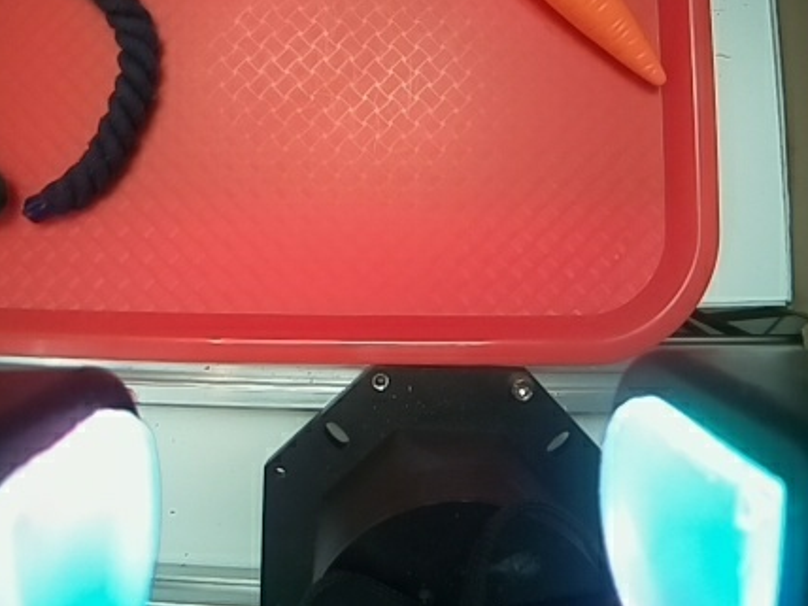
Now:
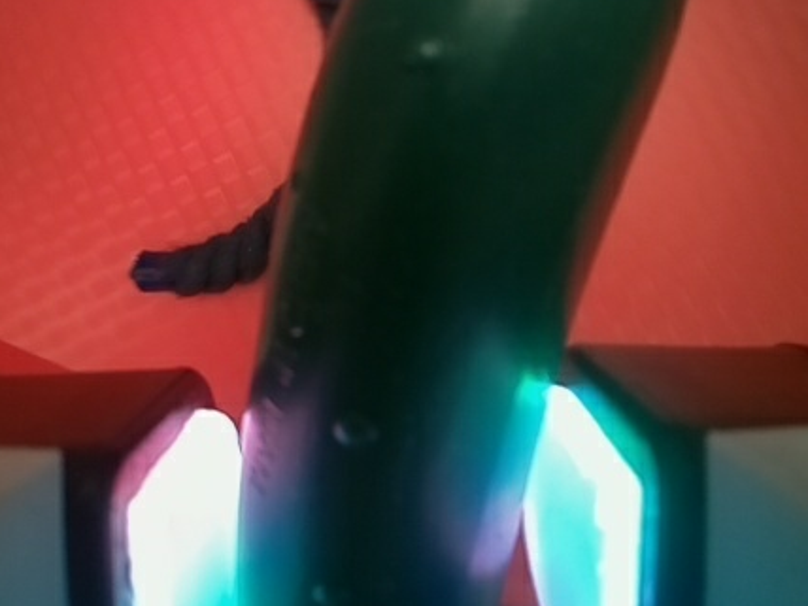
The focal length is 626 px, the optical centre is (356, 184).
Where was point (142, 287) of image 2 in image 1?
[33, 220]
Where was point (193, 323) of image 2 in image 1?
[79, 239]
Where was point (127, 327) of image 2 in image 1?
[34, 260]
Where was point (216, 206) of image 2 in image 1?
[72, 154]
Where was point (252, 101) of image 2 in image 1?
[75, 77]
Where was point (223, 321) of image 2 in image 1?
[99, 230]
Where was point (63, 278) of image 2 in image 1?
out of view
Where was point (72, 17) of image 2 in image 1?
out of view
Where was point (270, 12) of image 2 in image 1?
[71, 18]
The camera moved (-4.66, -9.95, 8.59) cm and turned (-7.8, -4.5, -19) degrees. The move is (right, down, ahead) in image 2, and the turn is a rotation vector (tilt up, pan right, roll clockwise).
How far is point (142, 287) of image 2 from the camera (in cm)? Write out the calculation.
Match in image 1: (33, 220)
Lens distortion: small
Without the rotation = (33, 220) rotated by (7.8, 4.5, 19) degrees = (108, 40)
Parallax in y = 40 - 287 = -247 px
Pixels from centre = 40 - 184 = -144 px
Depth = (focal length × move down - pixels from centre × move ahead) / parallax = (626 × (-9.95) - (-144) × 8.59) / (-247) = (-6228.7 - (-1236.96)) / (-247) = -4991.74 / (-247) = 20.2 cm
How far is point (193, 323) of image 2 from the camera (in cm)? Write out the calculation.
Match in image 1: (79, 239)
Lens distortion: small
Without the rotation = (79, 239) rotated by (7.8, 4.5, 19) degrees = (145, 72)
Parallax in y = 72 - 323 = -251 px
Pixels from centre = 72 - 184 = -112 px
Depth = (focal length × move down - pixels from centre × move ahead) / parallax = (626 × (-9.95) - (-112) × 8.59) / (-251) = (-6228.7 - (-962.08)) / (-251) = -5266.62 / (-251) = 21.0 cm
